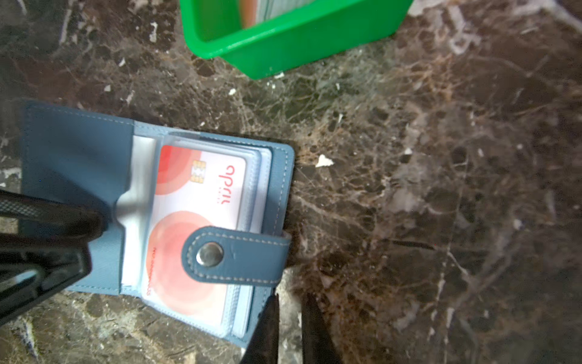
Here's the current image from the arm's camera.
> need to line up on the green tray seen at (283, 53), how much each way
3 mm to the left, 97 mm up
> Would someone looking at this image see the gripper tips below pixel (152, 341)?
No
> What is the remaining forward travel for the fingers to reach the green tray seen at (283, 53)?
Approximately 45 mm
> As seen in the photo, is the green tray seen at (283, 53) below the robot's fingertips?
No
